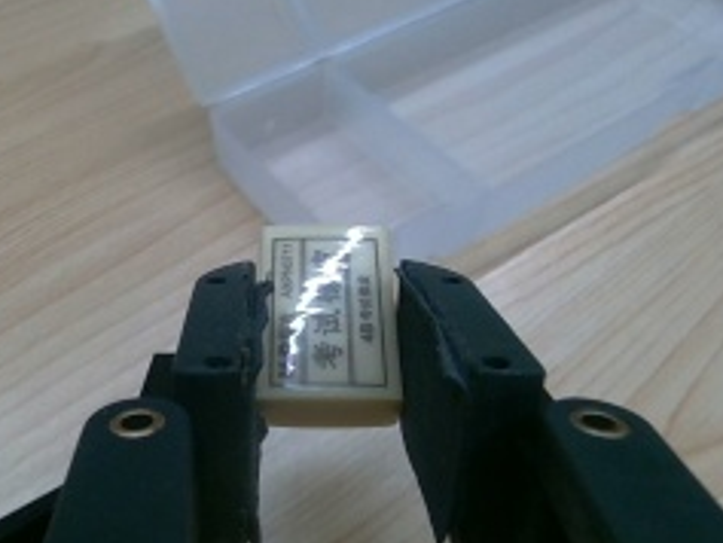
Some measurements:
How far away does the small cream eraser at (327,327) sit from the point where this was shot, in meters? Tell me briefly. The distance from the camera to the small cream eraser at (327,327) is 0.10 m.
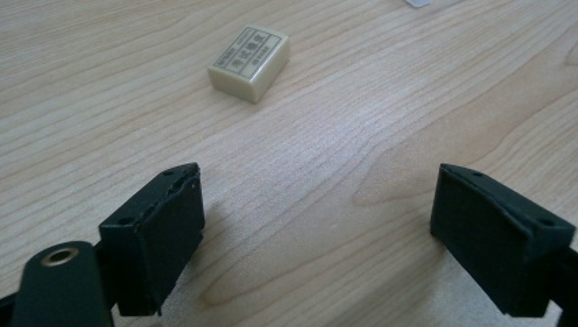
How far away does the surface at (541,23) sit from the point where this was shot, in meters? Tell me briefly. The distance from the camera to the surface at (541,23) is 0.15 m.
